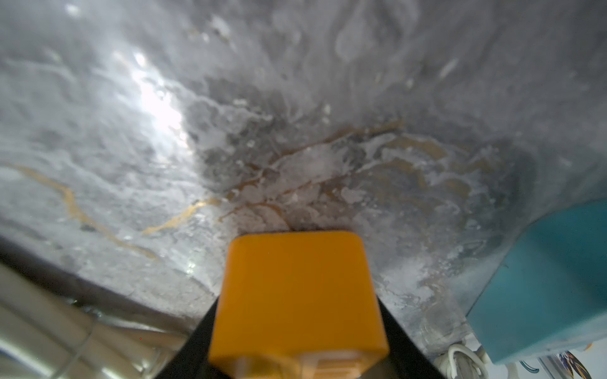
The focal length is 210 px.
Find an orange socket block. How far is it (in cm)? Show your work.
Location: (298, 319)
Edge pixels: (217, 305), (377, 305)
Apparent size = 377 - 217 = 160 px
Actual size ≈ 4.6 cm
Distance = focal length · actual size / apparent size = 210 · 4.6 / 160 = 6.0 cm
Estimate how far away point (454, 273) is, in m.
0.113
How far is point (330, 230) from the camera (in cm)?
7.5
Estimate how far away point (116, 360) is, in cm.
10.1
